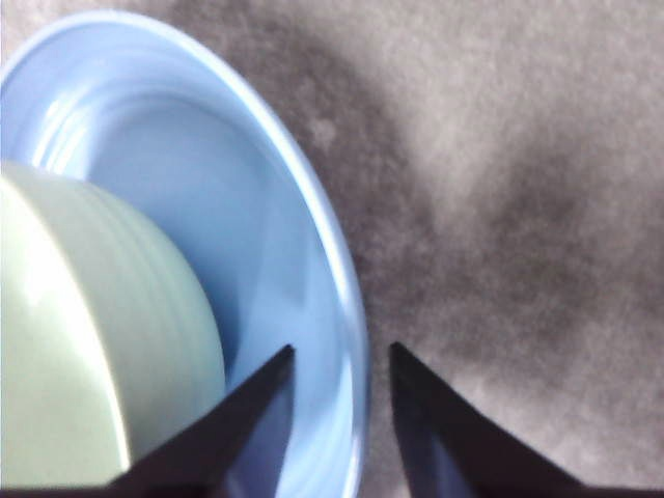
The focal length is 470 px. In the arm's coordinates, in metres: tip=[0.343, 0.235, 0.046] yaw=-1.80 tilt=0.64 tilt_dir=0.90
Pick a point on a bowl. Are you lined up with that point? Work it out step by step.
Bowl: pixel (114, 363)
Spot straight below the gripper: (349, 357)
Error right in the picture ~ -0.023 m
Error up in the picture ~ 0.008 m
Picture right, in the arm's axes = (cos(yaw), sin(yaw)) = (cos(-1.80), sin(-1.80)) = (-0.227, -0.974)
Picture up, in the arm's axes = (-sin(yaw), cos(yaw)) = (0.974, -0.227)
Move = error right * picture right + error up * picture up = -0.023 * (-0.227, -0.974) + 0.008 * (0.974, -0.227) = (0.013, 0.021) m
Target = tip + move = (0.343, 0.235) + (0.013, 0.021) = (0.356, 0.256) m
Length of the move = sqrt(0.013**2 + 0.021**2) = 0.025 m
Lined up (within 0.02 m)? 0.025 >= 0.02, so no
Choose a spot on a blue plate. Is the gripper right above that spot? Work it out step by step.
Blue plate: pixel (116, 103)
Spot straight below the gripper: (349, 357)
Error right in the picture ~ -0.092 m
Error up in the picture ~ 0.073 m
Picture right, in the arm's axes = (cos(yaw), sin(yaw)) = (cos(-1.80), sin(-1.80)) = (-0.227, -0.974)
Picture up, in the arm's axes = (-sin(yaw), cos(yaw)) = (0.974, -0.227)
Move = error right * picture right + error up * picture up = -0.092 * (-0.227, -0.974) + 0.073 * (0.974, -0.227) = (0.092, 0.073) m
Target = tip + move = (0.343, 0.235) + (0.092, 0.073) = (0.435, 0.308) m
Length of the move = sqrt(0.092**2 + 0.073**2) = 0.117 m
Lined up (within 0.02 m)? 0.117 >= 0.02, so no
